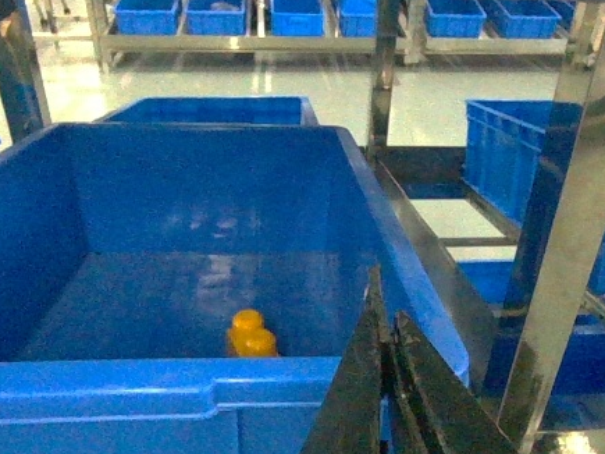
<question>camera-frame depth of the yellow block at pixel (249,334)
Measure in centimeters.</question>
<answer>47.1 centimeters</answer>
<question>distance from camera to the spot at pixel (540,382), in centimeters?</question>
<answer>41.9 centimeters</answer>
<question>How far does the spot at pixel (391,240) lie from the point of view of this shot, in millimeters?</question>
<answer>374 millimeters</answer>
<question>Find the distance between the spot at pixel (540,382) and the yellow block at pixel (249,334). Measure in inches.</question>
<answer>9.2 inches</answer>
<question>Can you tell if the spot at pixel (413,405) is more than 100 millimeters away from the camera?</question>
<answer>No</answer>
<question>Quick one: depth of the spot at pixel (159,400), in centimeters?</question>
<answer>22.9 centimeters</answer>
